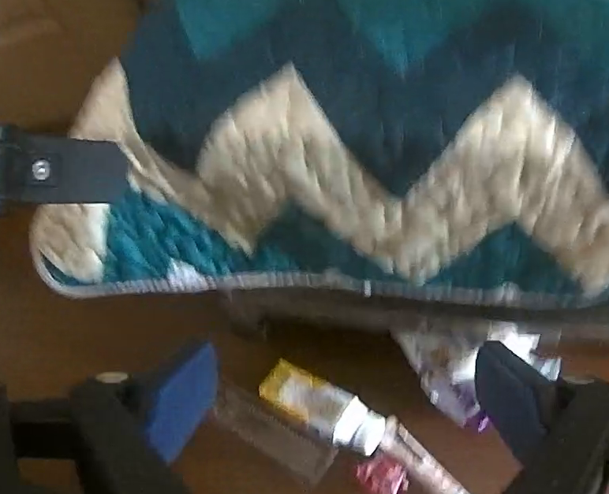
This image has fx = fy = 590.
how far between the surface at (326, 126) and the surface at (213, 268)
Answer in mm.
~202 mm
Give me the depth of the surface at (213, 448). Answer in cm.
~64.0 cm
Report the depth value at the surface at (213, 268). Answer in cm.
~50.1 cm
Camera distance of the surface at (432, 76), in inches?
~13.7 in
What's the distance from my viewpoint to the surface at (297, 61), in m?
~0.381 m
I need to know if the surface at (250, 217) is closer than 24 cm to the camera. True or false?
false
